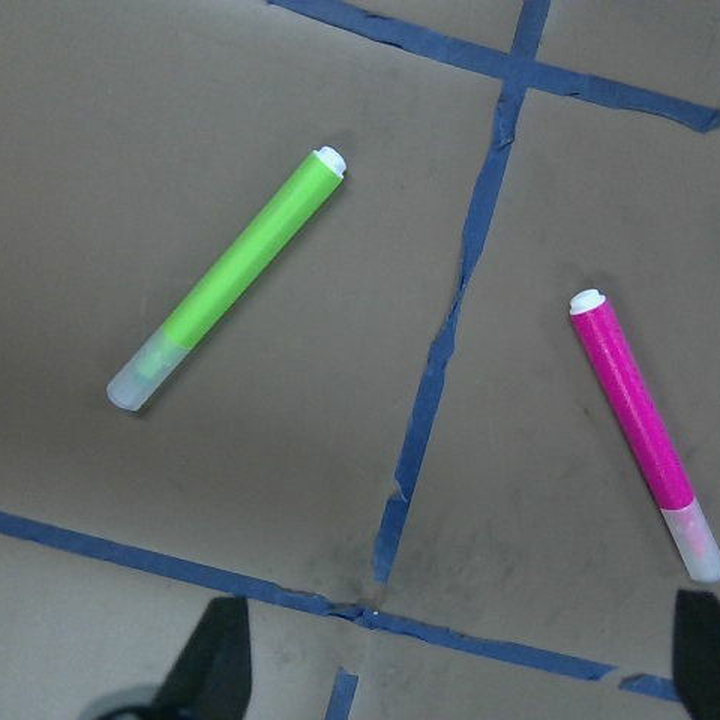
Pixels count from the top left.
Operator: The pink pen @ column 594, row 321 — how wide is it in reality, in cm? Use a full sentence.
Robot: Side to side, the width of the pink pen @ column 594, row 321 is about 1.5 centimeters.
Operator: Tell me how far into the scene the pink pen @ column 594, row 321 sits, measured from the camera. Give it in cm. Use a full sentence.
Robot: The pink pen @ column 594, row 321 lies at roughly 27.4 centimeters from the camera.
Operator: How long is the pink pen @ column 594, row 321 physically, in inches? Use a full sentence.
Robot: The span of the pink pen @ column 594, row 321 along its longest direction is 5.3 inches.
